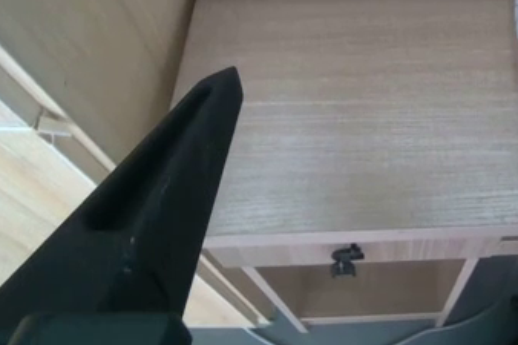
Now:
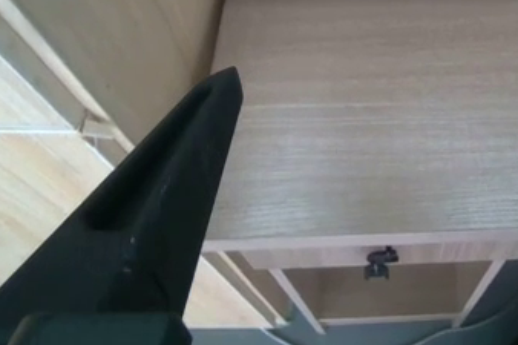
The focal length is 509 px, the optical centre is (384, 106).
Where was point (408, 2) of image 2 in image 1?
[379, 1]
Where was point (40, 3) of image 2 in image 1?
out of view
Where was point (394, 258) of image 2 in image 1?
[359, 256]
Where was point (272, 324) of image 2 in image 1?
[254, 323]
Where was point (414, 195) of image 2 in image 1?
[377, 193]
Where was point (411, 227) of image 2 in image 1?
[378, 225]
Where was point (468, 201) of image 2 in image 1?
[430, 199]
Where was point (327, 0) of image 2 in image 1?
out of view
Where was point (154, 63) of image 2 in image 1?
[117, 61]
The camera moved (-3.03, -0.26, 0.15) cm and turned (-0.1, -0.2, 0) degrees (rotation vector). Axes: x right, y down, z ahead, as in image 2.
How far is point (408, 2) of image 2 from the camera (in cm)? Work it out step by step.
In image 1: (379, 1)
Lens distortion: small
Corrected for the turn = (379, 1) rotated by (0.1, 0.2, 0) degrees = (381, 0)
Shift in x = 381 − 408 = -27 px
Pixels from centre = 381 − 384 = -3 px
Depth = (focal length × move right − pixels from centre × move ahead) ÷ shift = (509 × (-3.03) − (-3) × 0.15) ÷ (-27) = (-1542.27 − (-0.45)) ÷ (-27) = -1541.82 ÷ (-27) = 57.1 cm
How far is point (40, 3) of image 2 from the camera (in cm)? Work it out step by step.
In image 1: out of view, so can't triangulate
Depth by eye ≈ 29.8 cm
